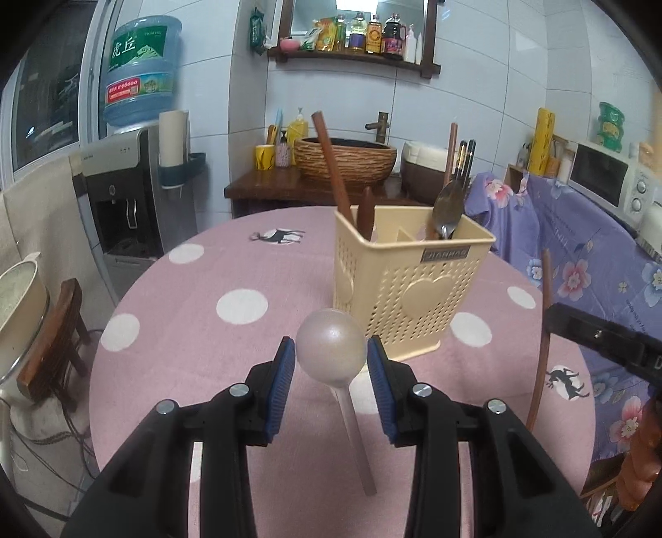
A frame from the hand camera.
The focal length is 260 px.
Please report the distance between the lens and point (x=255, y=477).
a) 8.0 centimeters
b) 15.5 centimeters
b
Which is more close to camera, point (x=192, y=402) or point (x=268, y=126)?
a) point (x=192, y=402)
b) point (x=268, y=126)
a
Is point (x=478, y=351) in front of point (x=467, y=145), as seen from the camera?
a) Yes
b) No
b
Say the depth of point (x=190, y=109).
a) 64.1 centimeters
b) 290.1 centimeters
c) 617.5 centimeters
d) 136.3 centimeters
a
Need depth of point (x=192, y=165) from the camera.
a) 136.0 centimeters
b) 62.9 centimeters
b
